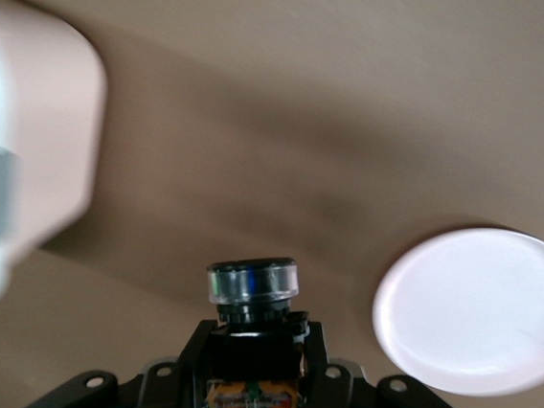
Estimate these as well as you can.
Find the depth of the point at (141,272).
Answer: 42cm
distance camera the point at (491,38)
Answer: 28cm
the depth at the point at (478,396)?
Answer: 39cm
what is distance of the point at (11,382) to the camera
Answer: 53cm
